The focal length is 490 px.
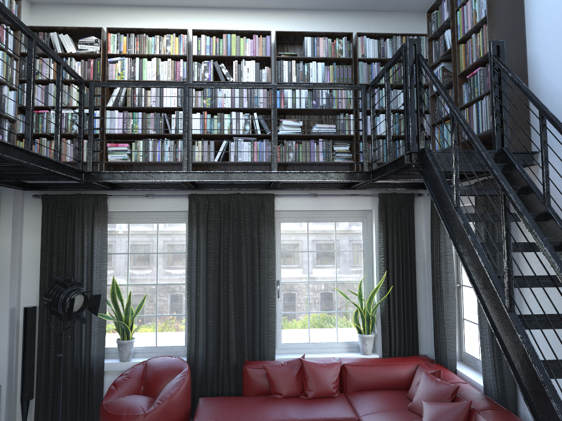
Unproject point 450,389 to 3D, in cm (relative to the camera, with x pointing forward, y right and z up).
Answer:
(404, 141, -165)

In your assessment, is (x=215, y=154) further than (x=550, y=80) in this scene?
Yes

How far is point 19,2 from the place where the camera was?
179 inches

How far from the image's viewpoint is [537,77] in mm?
3505

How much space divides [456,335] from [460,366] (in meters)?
0.34

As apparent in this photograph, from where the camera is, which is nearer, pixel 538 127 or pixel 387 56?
pixel 538 127

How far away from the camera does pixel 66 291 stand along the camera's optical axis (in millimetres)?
4392

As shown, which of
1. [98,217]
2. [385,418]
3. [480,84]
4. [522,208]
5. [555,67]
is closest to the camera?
[522,208]

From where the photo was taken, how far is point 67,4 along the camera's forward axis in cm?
545

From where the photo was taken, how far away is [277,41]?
18.3ft

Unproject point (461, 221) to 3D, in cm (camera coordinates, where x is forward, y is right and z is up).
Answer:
(278, 103, -17)

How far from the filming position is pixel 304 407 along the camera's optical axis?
441 cm

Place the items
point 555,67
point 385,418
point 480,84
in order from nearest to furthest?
point 555,67
point 480,84
point 385,418

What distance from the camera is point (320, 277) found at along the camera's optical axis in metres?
5.53

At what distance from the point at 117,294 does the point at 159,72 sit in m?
2.42

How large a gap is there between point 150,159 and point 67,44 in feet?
4.96

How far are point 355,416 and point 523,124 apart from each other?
280 centimetres

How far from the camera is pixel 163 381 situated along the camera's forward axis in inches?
183

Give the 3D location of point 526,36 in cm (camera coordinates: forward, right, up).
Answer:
(365, 184, 116)

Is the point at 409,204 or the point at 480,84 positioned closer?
the point at 480,84

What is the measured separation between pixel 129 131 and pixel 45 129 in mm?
853

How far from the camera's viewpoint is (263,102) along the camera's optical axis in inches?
207

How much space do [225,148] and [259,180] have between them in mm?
879
